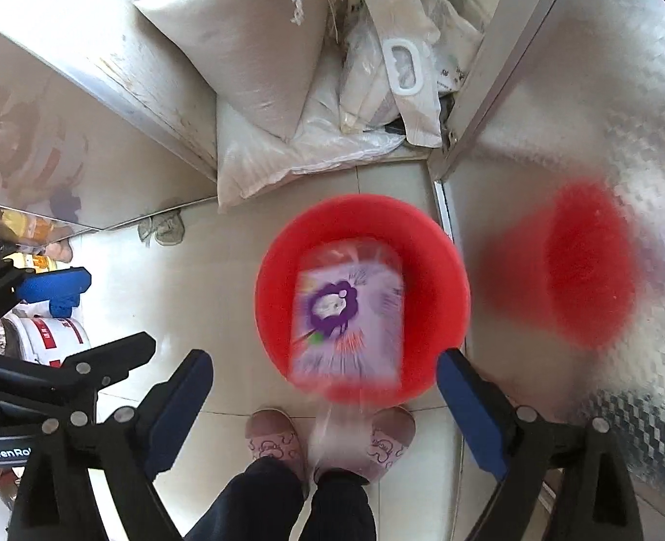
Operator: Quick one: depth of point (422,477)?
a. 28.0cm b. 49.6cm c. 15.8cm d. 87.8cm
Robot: b.
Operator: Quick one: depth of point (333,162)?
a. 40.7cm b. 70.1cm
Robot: a.
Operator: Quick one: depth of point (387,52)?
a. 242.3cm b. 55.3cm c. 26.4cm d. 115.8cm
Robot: c.
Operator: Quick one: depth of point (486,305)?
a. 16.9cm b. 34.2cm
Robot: b.
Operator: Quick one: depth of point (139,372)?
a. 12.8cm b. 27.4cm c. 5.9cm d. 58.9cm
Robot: d.
